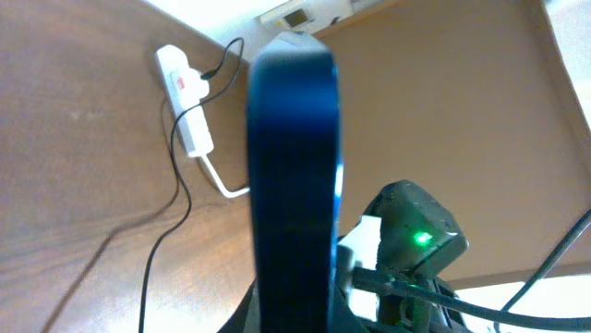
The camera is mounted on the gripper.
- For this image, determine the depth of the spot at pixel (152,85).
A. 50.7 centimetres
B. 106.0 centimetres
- A
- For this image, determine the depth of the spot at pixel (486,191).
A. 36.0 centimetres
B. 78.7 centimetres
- B
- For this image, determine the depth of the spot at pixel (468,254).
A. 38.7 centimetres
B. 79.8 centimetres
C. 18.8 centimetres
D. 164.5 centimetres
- B
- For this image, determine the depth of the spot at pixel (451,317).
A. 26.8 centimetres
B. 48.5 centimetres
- A
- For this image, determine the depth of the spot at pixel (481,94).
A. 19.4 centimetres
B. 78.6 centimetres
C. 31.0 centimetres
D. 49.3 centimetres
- B
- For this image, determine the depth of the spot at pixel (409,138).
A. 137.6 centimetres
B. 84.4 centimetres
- B
